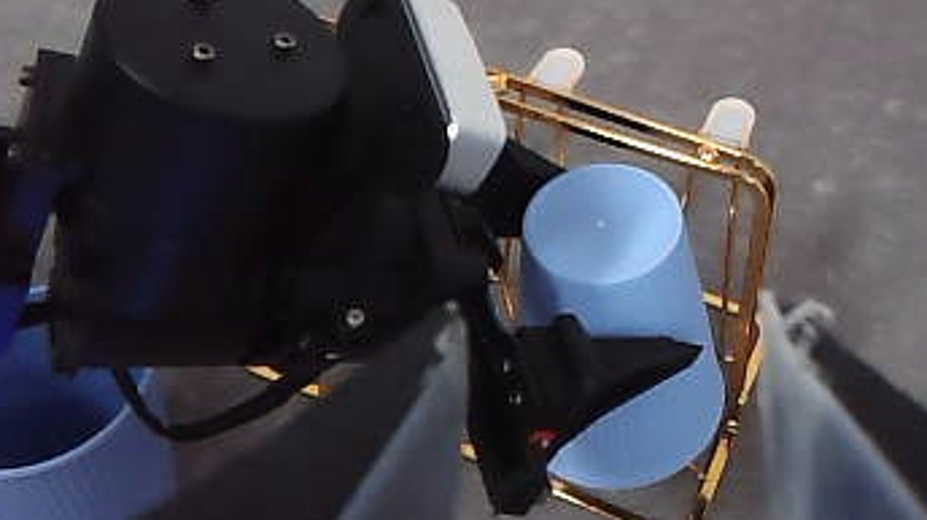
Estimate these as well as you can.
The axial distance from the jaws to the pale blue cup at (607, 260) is 16 centimeters.
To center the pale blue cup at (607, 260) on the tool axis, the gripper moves 1 centimeter to the left and 8 centimeters down.
